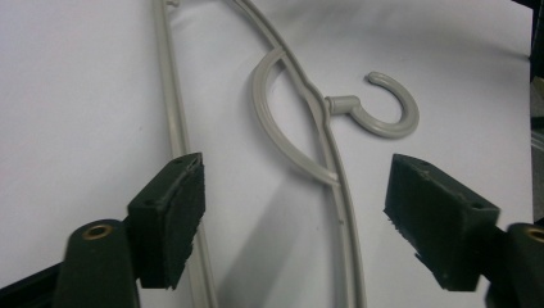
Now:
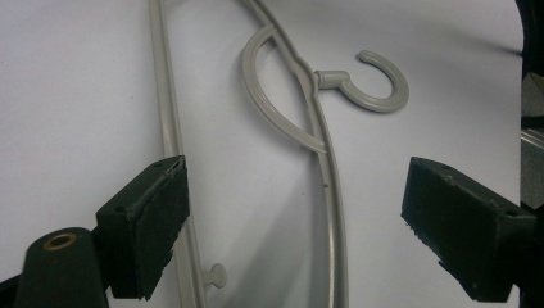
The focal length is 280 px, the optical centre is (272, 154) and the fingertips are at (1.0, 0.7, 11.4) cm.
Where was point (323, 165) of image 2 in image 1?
[337, 199]
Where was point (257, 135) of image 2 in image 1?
[269, 167]
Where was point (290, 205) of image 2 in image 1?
[305, 241]
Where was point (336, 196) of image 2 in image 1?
[353, 233]
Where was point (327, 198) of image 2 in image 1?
[343, 235]
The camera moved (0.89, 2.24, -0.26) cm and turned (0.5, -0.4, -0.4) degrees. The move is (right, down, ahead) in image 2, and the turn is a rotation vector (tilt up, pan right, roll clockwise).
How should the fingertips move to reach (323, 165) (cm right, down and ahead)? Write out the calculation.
In image 1: (337, 199)
Lens distortion: small
With the camera's turn undone = (337, 199) rotated by (-0.5, 0.4, 0.4) degrees = (339, 202)
Parallax in y = 202 - 165 = 37 px
Pixels from centre = 202 - 154 = 48 px
Depth = (focal length × move down - pixels from centre × move ahead) / parallax = (280 × 2.24 - 48 × (-0.26)) / 37 = (627.2 - (-12.48)) / 37 = 639.68 / 37 = 17.3 cm
Right of the camera = (x - centre x) × depth / focal length = (323 - 272) × 17.3 / 280 = 3.2 cm
Down from the camera = (y - centre y) × depth / focal length = (165 - 154) × 17.3 / 280 = 0.7 cm
Offset = (right, down, depth) - fingertips = (3.2, 0.7, 17.3) - (1.0, 0.7, 11.4) = (2.2, 0.0, 5.9) cm
Between the fingers? no
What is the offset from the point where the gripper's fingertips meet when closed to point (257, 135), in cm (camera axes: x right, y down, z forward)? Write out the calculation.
In image 1: (269, 167)
Lens distortion: small
With the camera's turn undone = (269, 167) rotated by (-0.5, 0.4, 0.4) degrees = (271, 169)
Parallax in y = 169 - 135 = 34 px
Pixels from centre = 169 - 154 = 15 px
Depth = (focal length × move down - pixels from centre × move ahead) / parallax = (280 × 2.24 - 15 × (-0.26)) / 34 = (627.2 - (-3.9)) / 34 = 631.1 / 34 = 18.6 cm
Right of the camera = (x - centre x) × depth / focal length = (257 - 272) × 18.6 / 280 = -1.0 cm
Down from the camera = (y - centre y) × depth / focal length = (135 - 154) × 18.6 / 280 = -1.3 cm
Offset = (right, down, depth) - fingertips = (-1.0, -1.3, 18.6) - (1.0, 0.7, 11.4) = (-2.0, -2.0, 7.2) cm
Between the fingers? no
